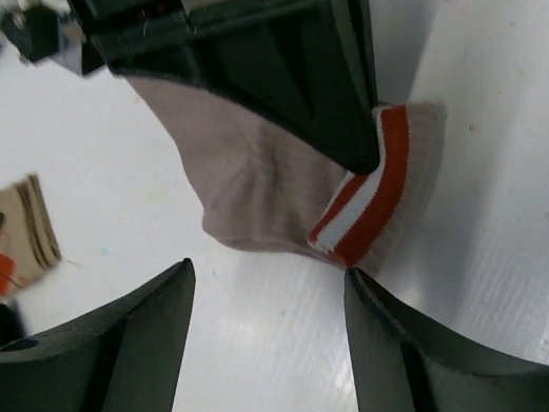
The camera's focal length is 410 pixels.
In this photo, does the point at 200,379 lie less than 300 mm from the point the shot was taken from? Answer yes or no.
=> Yes
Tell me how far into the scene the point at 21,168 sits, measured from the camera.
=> 326 mm
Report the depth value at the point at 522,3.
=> 170 mm
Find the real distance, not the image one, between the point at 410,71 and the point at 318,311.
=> 124 mm
